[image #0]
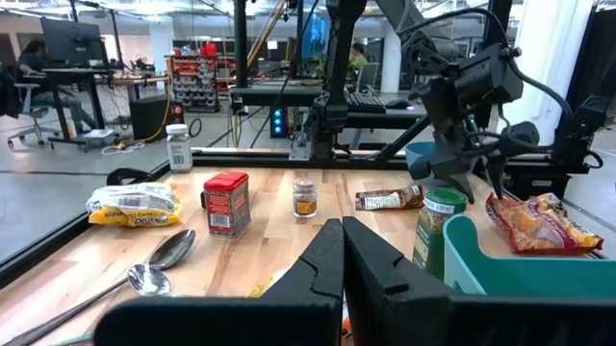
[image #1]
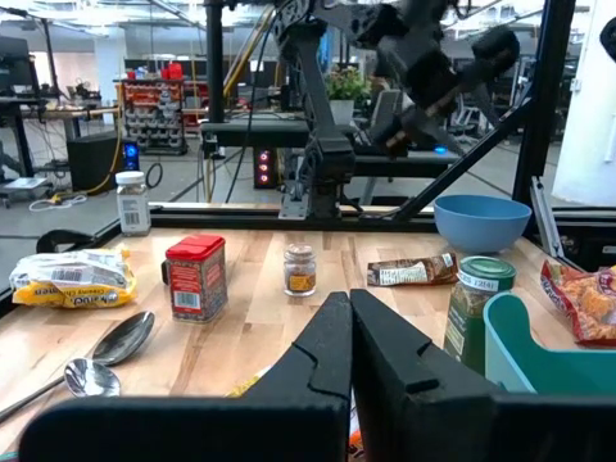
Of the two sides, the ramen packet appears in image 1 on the left.
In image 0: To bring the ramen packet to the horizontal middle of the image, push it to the right.
